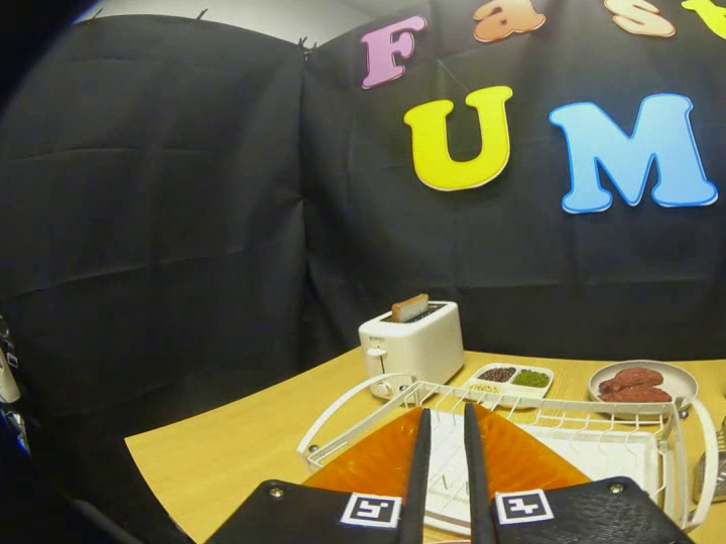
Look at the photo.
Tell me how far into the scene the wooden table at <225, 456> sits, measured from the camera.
From where the picture was taken, the wooden table at <225, 456> is about 40.6 centimeters away.

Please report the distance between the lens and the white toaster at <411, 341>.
The image puts the white toaster at <411, 341> at a depth of 50.9 centimeters.

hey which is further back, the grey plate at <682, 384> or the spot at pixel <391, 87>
Of the grey plate at <682, 384> and the spot at pixel <391, 87>, the one sitting further away is the spot at pixel <391, 87>.

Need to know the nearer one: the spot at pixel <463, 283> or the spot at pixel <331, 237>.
Comparing how far the spot at pixel <463, 283> and the spot at pixel <331, 237> are from the camera, the nearer is the spot at pixel <463, 283>.

